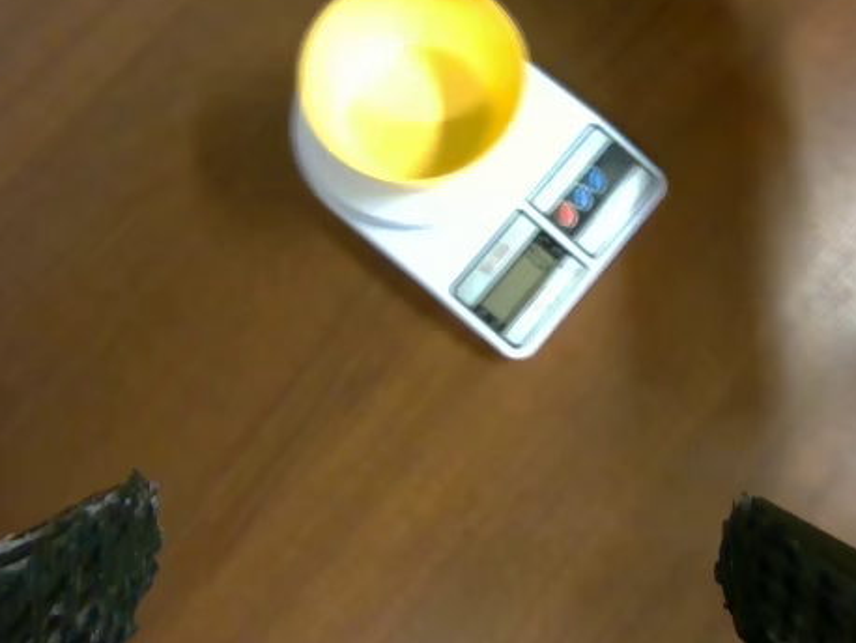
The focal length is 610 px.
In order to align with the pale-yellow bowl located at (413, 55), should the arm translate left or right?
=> left
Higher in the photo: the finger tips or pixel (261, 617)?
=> the finger tips
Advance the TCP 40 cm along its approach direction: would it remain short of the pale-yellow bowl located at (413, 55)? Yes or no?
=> no
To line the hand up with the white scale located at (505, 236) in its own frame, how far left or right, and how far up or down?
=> 34 mm to the right, 50 mm down
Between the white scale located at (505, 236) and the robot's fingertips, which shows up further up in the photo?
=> the white scale located at (505, 236)
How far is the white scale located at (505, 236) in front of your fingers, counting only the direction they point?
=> 280 mm
